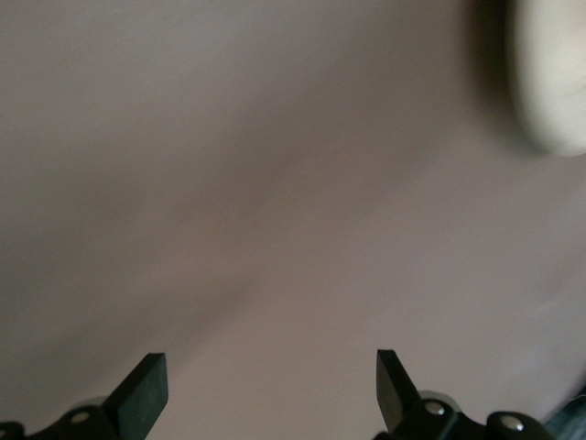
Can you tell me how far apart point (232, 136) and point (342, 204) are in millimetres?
107

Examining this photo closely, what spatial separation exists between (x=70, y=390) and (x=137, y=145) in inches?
6.54

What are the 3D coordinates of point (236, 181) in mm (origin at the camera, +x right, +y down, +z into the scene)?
(-40, -28, 240)

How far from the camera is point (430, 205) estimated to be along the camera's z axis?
1.104 feet

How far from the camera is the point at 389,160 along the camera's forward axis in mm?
296

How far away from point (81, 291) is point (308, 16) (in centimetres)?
22.4

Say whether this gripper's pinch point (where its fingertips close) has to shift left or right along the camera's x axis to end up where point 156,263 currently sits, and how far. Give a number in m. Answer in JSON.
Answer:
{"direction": "left", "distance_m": 0.081}

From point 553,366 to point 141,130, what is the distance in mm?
727

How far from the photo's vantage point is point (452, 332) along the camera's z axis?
422mm

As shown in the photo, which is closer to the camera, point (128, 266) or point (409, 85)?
point (128, 266)

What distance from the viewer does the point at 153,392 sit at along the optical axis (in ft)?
0.450

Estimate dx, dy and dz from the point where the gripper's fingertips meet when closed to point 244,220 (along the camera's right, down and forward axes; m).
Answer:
(-0.026, -0.065, 0.087)

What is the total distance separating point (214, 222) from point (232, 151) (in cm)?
4.9

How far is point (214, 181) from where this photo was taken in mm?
233

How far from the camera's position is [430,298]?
1.250 ft

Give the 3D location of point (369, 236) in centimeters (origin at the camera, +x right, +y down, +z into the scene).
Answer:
(6.5, 1.1, 31.2)

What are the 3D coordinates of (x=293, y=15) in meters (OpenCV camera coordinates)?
(-0.002, -0.132, 0.224)

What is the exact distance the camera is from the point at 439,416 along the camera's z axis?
0.325 ft

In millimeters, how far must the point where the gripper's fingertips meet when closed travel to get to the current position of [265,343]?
135

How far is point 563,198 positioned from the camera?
44.8 cm

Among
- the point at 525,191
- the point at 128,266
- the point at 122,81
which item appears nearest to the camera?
the point at 122,81

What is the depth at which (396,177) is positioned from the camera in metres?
0.305

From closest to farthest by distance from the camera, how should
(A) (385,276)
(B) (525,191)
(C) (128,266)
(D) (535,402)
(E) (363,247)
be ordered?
(C) (128,266), (E) (363,247), (A) (385,276), (B) (525,191), (D) (535,402)

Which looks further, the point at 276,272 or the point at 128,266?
the point at 276,272

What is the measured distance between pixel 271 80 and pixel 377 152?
0.106m

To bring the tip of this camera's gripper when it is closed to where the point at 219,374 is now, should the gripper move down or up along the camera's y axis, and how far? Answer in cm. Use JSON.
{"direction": "down", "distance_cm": 5.7}

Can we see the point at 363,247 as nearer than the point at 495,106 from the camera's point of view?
Yes
